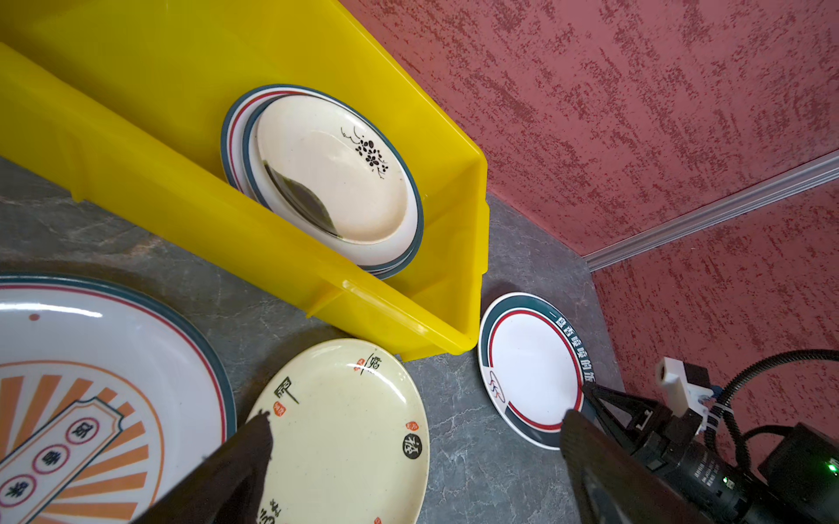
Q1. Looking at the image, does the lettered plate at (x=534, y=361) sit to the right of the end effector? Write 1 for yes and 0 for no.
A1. 1

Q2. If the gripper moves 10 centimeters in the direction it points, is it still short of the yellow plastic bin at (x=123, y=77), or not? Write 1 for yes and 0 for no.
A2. 1

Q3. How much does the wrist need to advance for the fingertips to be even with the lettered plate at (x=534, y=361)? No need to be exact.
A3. 24 centimeters

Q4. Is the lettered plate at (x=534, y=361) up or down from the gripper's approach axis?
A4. Down

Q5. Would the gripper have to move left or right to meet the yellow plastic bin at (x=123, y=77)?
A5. Left

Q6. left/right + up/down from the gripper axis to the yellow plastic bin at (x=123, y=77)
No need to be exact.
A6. 22 centimeters left and 10 centimeters up

